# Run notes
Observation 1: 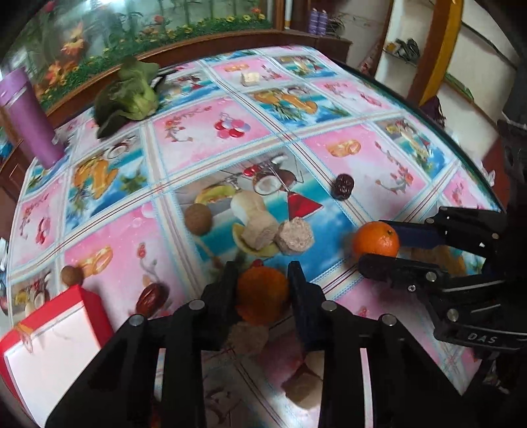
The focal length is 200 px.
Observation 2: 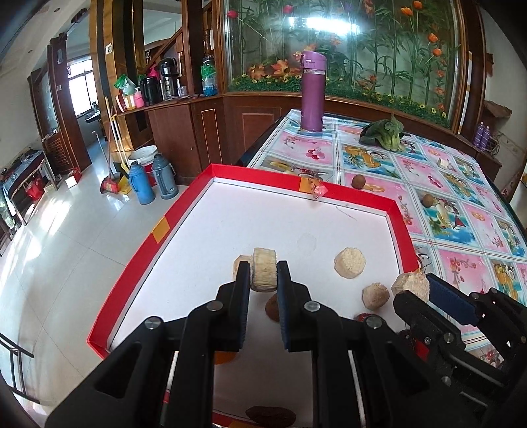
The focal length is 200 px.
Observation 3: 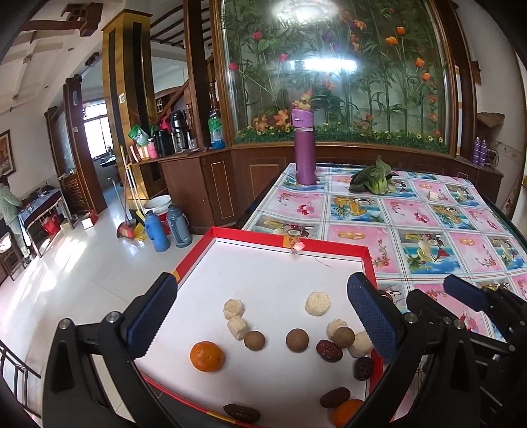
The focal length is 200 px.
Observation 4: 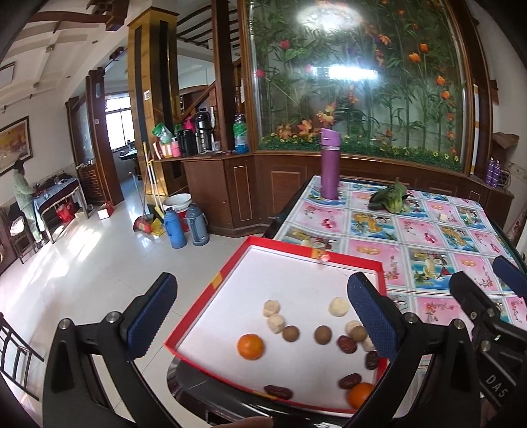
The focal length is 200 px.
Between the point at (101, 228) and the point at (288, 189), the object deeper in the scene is the point at (101, 228).
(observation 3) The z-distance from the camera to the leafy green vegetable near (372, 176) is 45.4 centimetres.
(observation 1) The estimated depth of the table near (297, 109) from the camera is 25.3 centimetres.
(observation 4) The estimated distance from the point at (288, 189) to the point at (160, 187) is 135.0 centimetres.
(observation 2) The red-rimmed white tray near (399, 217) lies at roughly 20.8 centimetres from the camera.
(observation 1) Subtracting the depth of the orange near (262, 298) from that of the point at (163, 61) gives 63.5 centimetres.
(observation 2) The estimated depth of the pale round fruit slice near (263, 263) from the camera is 11.3 centimetres.
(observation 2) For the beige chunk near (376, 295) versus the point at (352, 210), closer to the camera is the beige chunk near (376, 295).
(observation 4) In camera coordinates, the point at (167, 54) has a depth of 145.0 centimetres.
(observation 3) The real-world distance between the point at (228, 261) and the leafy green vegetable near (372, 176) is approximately 40.3 centimetres.
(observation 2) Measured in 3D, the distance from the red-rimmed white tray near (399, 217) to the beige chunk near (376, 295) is 11.6 centimetres.
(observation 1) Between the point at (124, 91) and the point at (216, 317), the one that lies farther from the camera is the point at (124, 91).
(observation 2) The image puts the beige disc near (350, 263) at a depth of 17.0 centimetres.
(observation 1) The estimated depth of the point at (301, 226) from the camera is 13.9 centimetres.
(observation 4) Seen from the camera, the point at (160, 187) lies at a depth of 194.8 centimetres.
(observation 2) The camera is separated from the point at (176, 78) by 126.8 centimetres.
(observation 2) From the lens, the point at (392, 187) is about 29.9 centimetres away.
